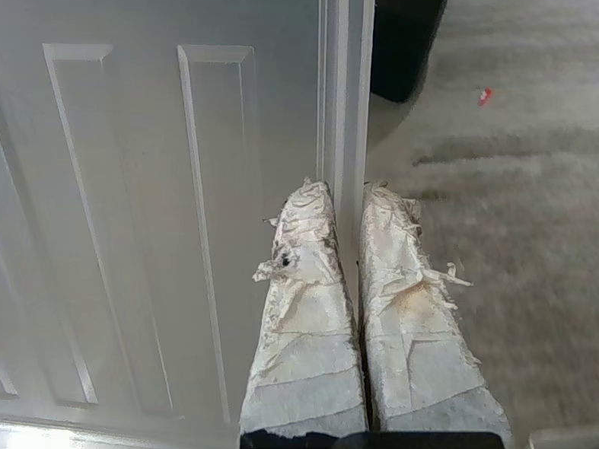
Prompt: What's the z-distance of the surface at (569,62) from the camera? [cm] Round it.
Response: 118 cm.

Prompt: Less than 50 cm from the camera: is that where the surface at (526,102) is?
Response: No.

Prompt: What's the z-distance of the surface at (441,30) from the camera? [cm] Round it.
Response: 130 cm.

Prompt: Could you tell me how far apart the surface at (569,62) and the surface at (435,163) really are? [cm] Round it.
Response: 50 cm.

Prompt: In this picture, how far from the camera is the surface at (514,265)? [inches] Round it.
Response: 33 in.

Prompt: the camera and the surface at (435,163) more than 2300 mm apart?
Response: No.

